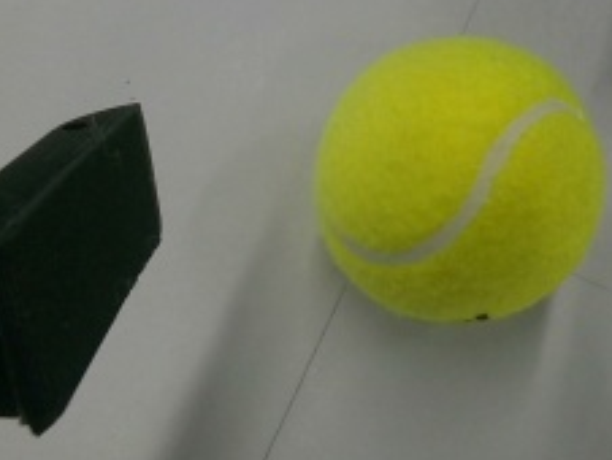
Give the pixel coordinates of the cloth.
I can't find the cloth in this picture.
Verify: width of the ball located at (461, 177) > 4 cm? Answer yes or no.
yes
